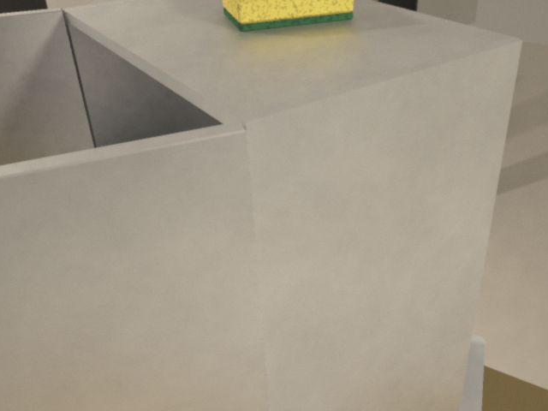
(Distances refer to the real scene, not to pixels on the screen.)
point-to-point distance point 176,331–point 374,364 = 21 cm.
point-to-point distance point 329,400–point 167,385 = 16 cm.
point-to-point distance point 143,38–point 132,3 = 13 cm.
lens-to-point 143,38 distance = 48 cm.
